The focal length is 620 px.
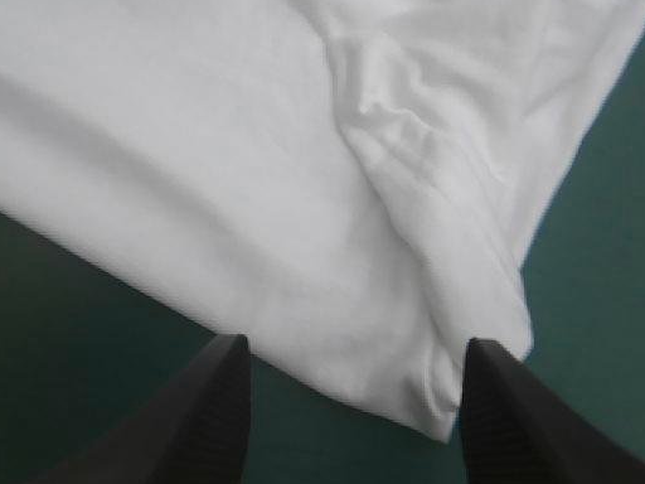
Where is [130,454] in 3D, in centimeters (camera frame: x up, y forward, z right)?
(-2.6, 8.0, -2.4)

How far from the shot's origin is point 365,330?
0.267m

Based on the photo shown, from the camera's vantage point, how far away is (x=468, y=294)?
263 mm

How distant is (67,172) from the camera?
0.952 feet

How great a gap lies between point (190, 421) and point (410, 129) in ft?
0.696

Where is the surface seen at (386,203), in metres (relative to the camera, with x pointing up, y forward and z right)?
(0.017, 0.274, 0.028)

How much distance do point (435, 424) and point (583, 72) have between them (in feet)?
0.552

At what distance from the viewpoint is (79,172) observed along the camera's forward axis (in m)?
0.290

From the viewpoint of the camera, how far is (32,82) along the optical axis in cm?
29.8

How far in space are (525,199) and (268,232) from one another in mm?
114

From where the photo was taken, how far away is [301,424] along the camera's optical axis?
26.8 centimetres

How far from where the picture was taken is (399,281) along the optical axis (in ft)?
0.881

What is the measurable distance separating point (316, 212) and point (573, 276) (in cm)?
11.4

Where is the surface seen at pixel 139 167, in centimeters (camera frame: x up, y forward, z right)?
(3.4, 28.7, -8.3)

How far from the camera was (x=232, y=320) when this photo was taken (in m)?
0.272

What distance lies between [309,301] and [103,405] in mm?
99

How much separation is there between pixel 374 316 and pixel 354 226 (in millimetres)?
41

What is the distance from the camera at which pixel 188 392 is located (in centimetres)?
9.6
